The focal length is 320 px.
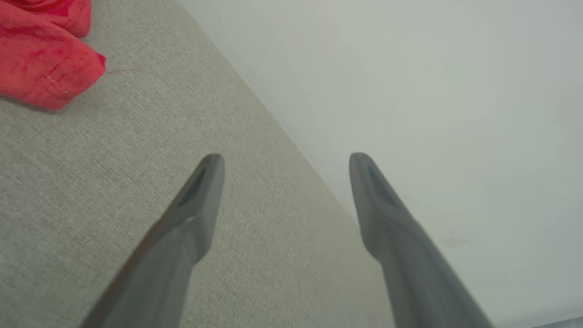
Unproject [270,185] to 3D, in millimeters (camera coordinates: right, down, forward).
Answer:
(-24, 24, 364)

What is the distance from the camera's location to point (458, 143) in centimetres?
68.9

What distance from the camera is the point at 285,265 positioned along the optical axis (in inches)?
12.62

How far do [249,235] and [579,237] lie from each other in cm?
97.9

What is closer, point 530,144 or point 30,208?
point 30,208

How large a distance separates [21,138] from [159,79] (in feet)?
0.421

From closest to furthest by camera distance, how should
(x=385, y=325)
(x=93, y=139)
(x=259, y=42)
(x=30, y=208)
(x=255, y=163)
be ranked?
(x=30, y=208) < (x=93, y=139) < (x=255, y=163) < (x=385, y=325) < (x=259, y=42)

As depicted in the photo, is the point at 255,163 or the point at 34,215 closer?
the point at 34,215

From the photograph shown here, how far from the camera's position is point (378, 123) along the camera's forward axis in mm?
679

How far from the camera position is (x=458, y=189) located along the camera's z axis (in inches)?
30.17

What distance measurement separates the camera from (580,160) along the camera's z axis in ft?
2.260

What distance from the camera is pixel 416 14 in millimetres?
544

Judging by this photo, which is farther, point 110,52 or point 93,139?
point 110,52

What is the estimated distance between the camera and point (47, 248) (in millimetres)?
164

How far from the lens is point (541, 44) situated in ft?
1.815

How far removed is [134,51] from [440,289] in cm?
28.9

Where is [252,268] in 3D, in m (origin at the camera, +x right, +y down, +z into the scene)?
(-0.033, 0.089, 0.279)

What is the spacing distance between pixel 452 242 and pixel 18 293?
3.063 feet

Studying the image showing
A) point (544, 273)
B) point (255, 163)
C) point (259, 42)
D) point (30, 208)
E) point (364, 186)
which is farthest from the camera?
point (544, 273)

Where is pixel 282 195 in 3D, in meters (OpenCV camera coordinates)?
(-0.011, 0.036, 0.375)

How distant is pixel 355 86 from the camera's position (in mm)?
634

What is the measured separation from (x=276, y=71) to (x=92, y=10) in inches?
16.09

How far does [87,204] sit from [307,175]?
320 millimetres
